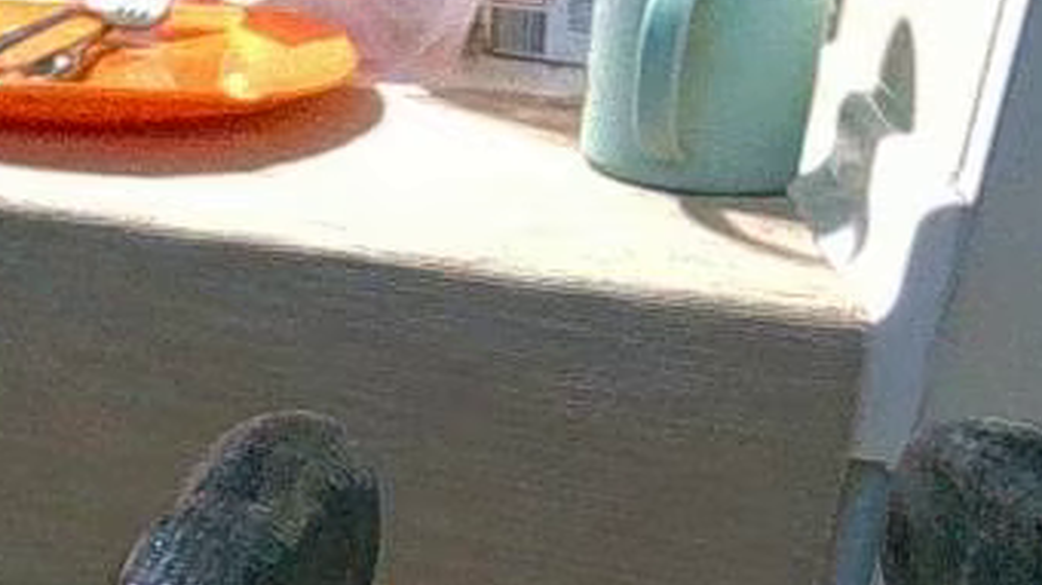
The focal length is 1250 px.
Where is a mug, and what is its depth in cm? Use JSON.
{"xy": [709, 22], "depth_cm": 38.1}
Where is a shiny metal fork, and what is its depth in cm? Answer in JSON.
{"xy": [136, 1], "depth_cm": 54.4}
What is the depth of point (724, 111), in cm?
39.5
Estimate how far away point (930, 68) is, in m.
0.35
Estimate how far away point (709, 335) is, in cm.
31.1
